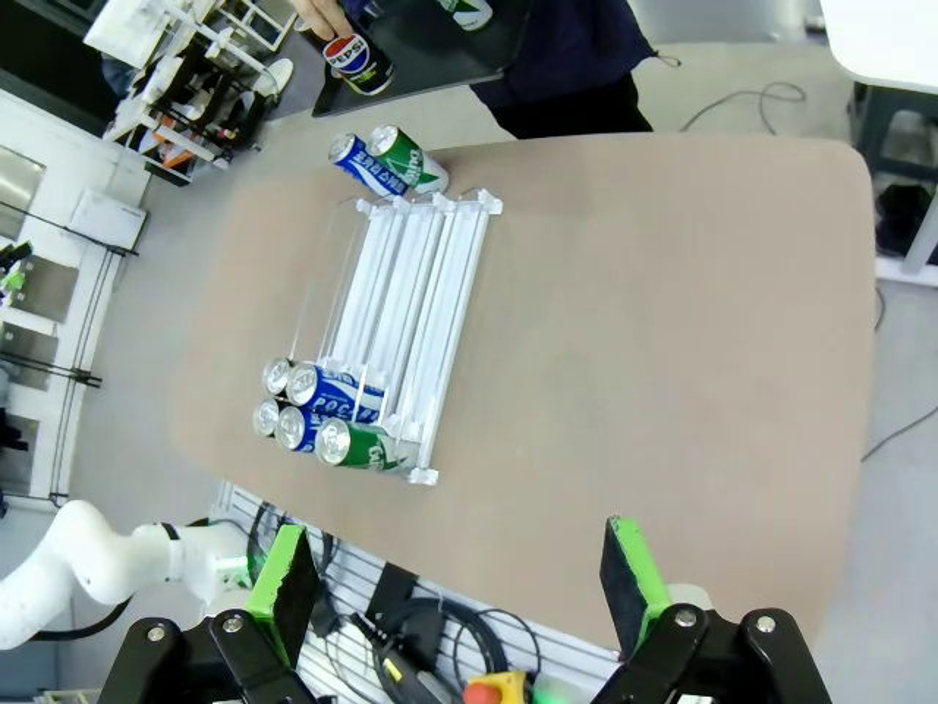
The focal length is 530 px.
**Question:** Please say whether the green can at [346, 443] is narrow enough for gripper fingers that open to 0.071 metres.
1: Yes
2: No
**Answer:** 1: Yes

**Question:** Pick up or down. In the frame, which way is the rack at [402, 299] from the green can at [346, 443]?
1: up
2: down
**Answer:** 1: up

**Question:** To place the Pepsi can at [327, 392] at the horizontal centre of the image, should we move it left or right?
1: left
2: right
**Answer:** 2: right

